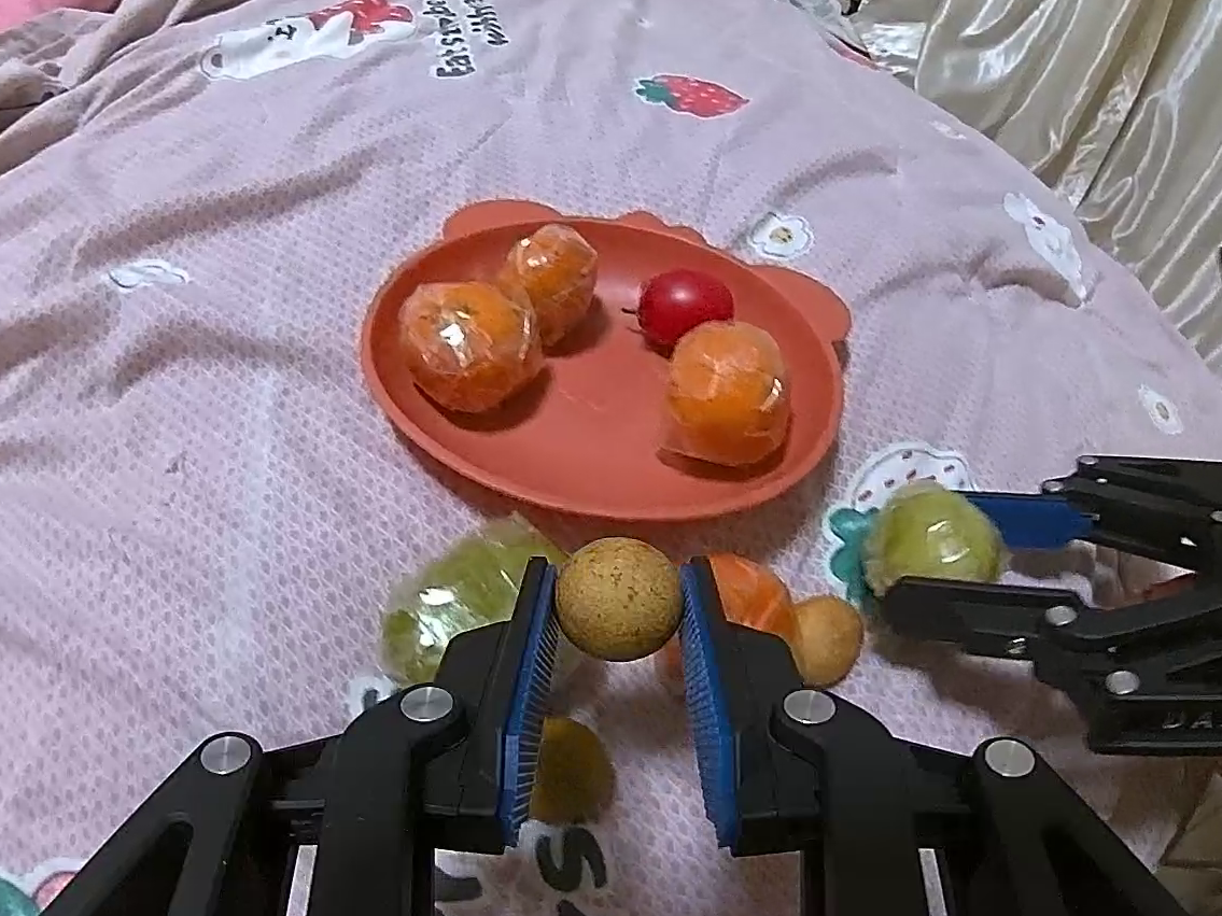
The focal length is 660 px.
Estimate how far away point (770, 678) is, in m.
0.086
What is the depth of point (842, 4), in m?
1.281
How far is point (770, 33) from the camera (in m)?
0.504
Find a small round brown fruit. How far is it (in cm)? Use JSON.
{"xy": [617, 617], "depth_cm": 10.6}
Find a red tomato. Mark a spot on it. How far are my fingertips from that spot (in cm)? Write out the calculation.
Where the fingertips would meet: pixel (612, 595), depth ≈ 13.1 cm
Red tomato: pixel (687, 301), depth ≈ 22.9 cm
Ahead = object depth - fingertip depth = 22.9 - 13.1 = 9.8 cm
Right of the fingertips ≈ 2.6 cm
Down from the fingertips ≈ -7.7 cm
Distance = √(ahead² + right² + down²) = √(9.8² + 2.6² + (-7.7)²) = 12.7 cm
